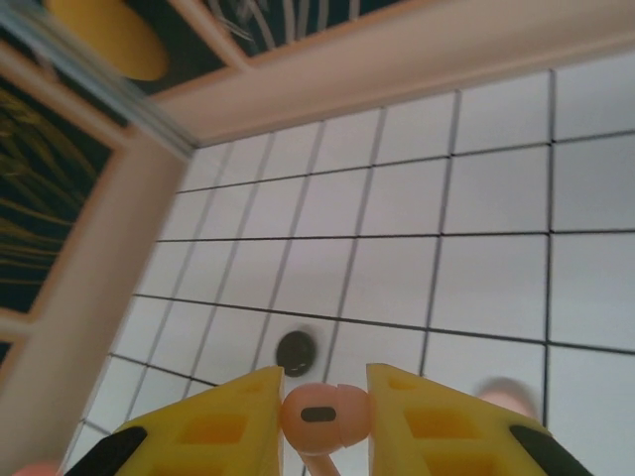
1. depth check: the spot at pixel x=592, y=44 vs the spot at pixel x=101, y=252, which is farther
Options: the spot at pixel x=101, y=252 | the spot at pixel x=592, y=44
the spot at pixel x=101, y=252
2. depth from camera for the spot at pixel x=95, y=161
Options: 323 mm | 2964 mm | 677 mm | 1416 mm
677 mm
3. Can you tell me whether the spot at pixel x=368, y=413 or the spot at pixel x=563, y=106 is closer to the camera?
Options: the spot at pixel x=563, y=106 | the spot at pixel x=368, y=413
the spot at pixel x=368, y=413
